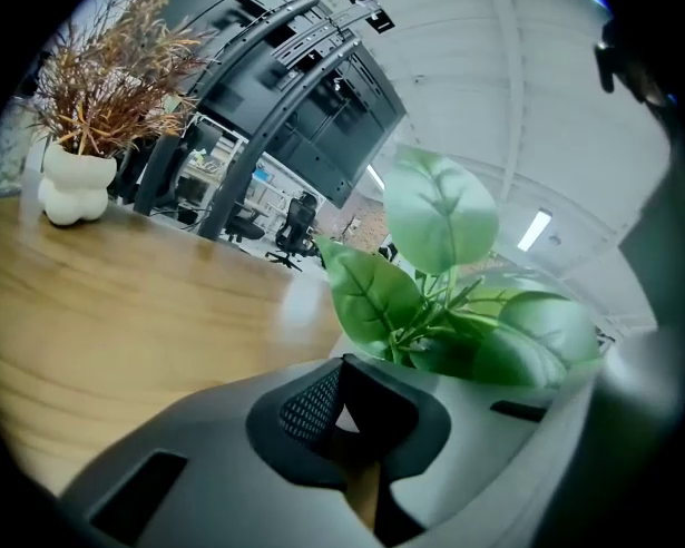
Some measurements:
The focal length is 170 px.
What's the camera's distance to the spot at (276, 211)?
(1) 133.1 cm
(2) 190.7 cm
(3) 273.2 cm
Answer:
(3)
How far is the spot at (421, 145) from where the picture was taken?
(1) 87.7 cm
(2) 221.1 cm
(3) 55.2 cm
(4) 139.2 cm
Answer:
(2)
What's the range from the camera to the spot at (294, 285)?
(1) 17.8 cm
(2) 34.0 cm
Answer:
(2)
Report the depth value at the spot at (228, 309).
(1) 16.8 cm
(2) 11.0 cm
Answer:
(1)
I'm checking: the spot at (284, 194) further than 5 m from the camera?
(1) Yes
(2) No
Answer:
(2)
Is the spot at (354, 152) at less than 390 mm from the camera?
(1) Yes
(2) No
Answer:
(2)
